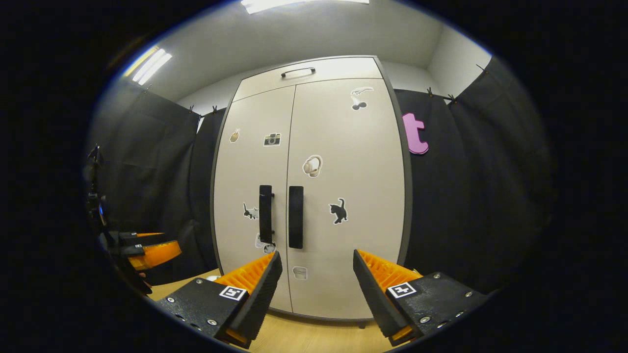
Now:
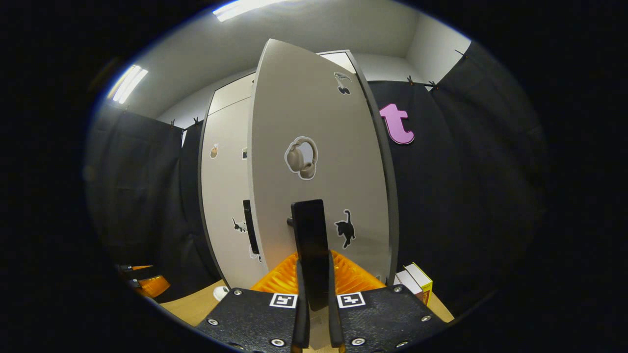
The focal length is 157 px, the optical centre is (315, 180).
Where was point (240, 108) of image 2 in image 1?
[268, 97]
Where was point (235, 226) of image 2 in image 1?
[245, 213]
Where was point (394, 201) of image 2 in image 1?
[409, 201]
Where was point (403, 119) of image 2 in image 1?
[419, 130]
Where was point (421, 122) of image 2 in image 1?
[437, 134]
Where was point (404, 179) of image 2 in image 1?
[414, 187]
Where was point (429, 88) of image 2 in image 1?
[447, 101]
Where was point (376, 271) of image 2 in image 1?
hidden
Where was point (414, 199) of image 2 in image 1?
[422, 208]
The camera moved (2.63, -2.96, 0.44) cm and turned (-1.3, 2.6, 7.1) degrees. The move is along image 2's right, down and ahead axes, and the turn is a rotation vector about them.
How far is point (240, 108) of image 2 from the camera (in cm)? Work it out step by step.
Same point in image 1: (268, 97)
Lens distortion: too large to triangulate
Depth ≈ 40.4 cm
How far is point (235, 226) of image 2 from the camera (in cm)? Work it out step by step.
Same point in image 1: (245, 213)
Lens distortion: too large to triangulate
Depth ≈ 36.8 cm
